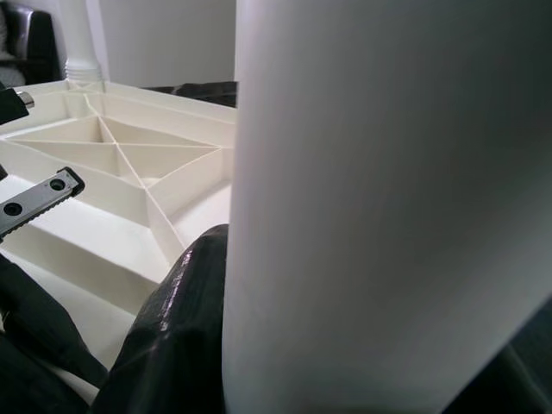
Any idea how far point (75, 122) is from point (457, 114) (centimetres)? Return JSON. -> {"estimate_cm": 40.6}
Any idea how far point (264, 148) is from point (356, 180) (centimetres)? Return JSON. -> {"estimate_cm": 1.5}
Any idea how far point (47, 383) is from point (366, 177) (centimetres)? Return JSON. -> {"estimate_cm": 13.6}
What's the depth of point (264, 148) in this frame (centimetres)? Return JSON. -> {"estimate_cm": 5.4}
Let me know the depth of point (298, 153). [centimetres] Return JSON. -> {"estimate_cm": 5.1}
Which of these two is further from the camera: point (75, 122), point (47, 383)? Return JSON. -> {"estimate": "point (75, 122)"}
